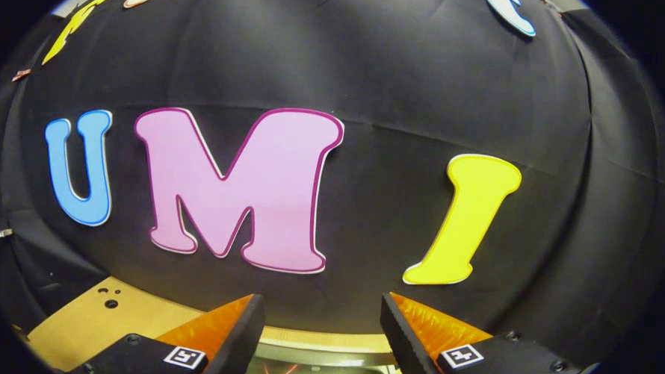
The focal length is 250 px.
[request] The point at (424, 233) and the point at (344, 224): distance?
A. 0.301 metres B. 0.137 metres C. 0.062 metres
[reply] B
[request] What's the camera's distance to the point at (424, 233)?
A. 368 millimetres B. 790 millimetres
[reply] A
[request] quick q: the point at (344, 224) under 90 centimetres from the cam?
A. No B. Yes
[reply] B
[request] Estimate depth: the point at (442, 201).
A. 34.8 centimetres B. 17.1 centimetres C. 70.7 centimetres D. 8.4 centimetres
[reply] A
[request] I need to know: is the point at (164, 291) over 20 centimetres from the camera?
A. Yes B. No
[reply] A
